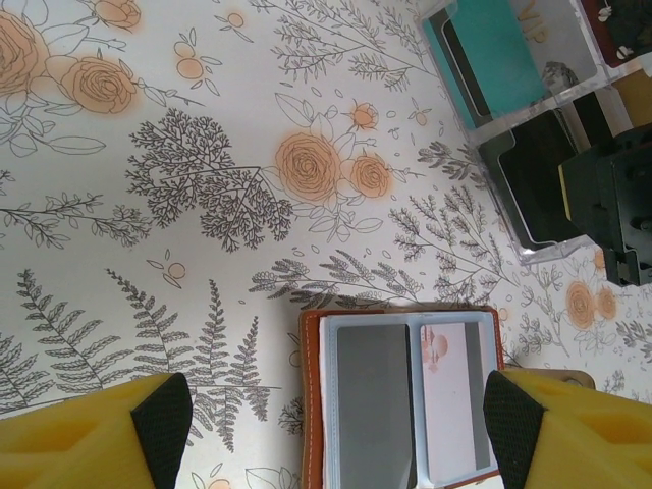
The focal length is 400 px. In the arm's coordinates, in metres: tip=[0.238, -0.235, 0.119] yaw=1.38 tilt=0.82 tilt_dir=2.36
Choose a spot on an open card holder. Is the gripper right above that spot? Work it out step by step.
Open card holder: pixel (408, 398)
Where the gripper would land: (219, 360)
Error right in the image ≈ 0.098 m
Error up in the image ≈ -0.025 m
Image right, in the arm's axes = (cos(yaw), sin(yaw)) = (cos(1.38), sin(1.38)) = (0.190, 0.982)
Image up, in the arm's axes = (-sin(yaw), cos(yaw)) = (-0.982, 0.190)
Move = error right × image right + error up × image up = 0.098 × (0.190, 0.982) + (-0.025) × (-0.982, 0.190) = (0.043, 0.091) m
Goal = tip + move = (0.238, -0.235) + (0.043, 0.091) = (0.281, -0.144) m
Distance to move = √(0.043² + 0.091²) = 0.101 m
Lined up (within 0.02 m)? 0.101 ≥ 0.02, so no
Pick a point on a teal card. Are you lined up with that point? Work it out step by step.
Teal card: pixel (494, 56)
Where the gripper would land: (219, 360)
Error right in the image ≈ 0.169 m
Error up in the image ≈ 0.195 m
Image right, in the arm's axes = (cos(yaw), sin(yaw)) = (cos(1.38), sin(1.38)) = (0.190, 0.982)
Image up, in the arm's axes = (-sin(yaw), cos(yaw)) = (-0.982, 0.190)
Move = error right × image right + error up × image up = 0.169 × (0.190, 0.982) + 0.195 × (-0.982, 0.190) = (-0.159, 0.203) m
Goal = tip + move = (0.238, -0.235) + (-0.159, 0.203) = (0.079, -0.032) m
Distance to move = √((-0.159)² + 0.203²) = 0.258 m
Lined up (within 0.02 m)? 0.258 ≥ 0.02, so no
